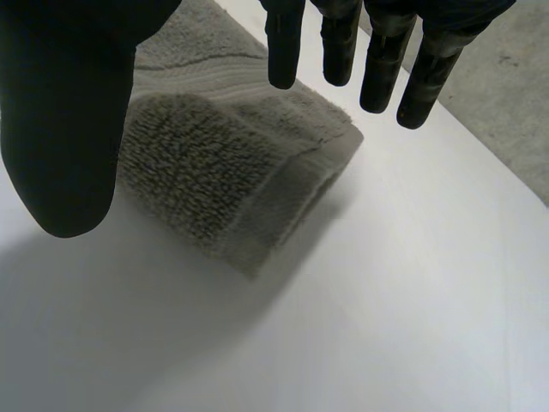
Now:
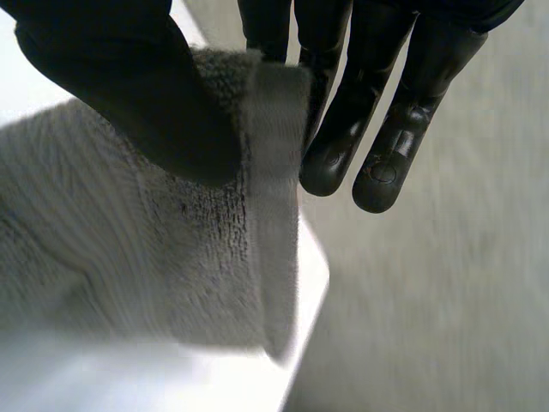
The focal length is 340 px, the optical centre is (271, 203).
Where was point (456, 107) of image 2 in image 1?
out of view
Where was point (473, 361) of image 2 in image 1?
out of view
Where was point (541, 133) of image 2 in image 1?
out of view
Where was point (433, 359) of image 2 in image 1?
out of view
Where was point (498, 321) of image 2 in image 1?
out of view
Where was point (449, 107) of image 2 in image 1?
out of view
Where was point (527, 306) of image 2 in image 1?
out of view
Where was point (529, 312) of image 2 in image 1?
out of view
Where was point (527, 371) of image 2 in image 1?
out of view
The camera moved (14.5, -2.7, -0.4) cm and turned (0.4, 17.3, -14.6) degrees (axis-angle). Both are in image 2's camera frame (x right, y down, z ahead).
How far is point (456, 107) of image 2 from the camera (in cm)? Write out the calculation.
Match in image 1: out of view, so can't triangulate
Depth by eye ≈ 52.8 cm
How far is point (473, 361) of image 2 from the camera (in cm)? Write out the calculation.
Match in image 1: out of view, so can't triangulate
Depth by eye ≈ 64.9 cm
